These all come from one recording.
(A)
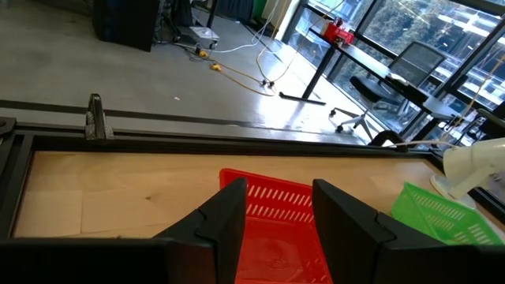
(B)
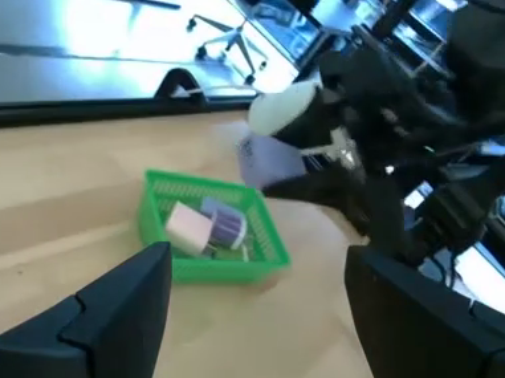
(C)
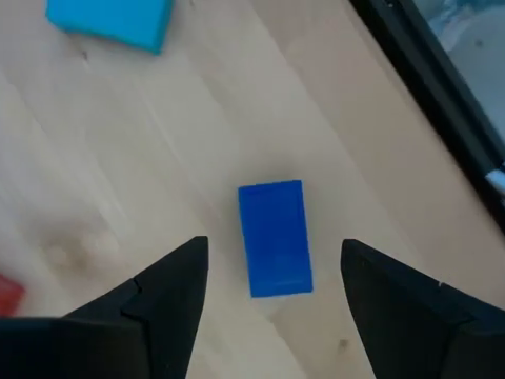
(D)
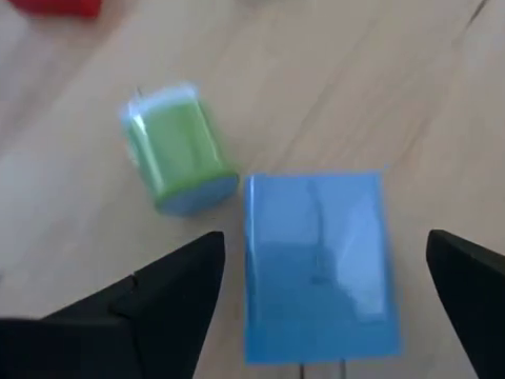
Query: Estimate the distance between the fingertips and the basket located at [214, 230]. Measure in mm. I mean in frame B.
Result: 333 mm
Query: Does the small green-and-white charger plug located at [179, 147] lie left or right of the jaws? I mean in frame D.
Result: left
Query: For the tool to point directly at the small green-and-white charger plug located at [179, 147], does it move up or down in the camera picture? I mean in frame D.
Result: up
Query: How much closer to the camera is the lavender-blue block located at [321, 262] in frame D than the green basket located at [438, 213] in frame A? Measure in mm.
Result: 325 mm
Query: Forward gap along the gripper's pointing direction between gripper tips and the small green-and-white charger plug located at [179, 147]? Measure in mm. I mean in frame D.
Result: 10 mm
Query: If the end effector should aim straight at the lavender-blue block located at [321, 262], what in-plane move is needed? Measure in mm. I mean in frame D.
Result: 4 mm to the left, then 0 mm down
